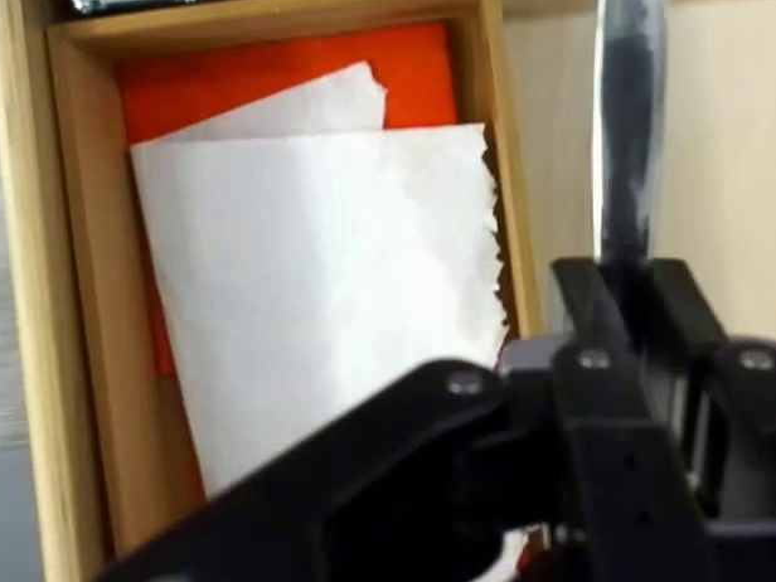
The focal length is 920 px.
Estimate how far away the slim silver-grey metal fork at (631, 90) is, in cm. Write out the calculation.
Real size ≈ 1.2 cm
Endpoints: (593, 89), (664, 92)
Size in the image = √((664 - 593)² + (92 - 89)²) = 71 px
Distance = focal length × real size / size in the image = 920 × 1.2 / 71 = 15.5 cm
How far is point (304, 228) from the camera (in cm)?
35.5
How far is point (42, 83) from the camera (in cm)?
30.8
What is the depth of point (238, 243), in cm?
35.4
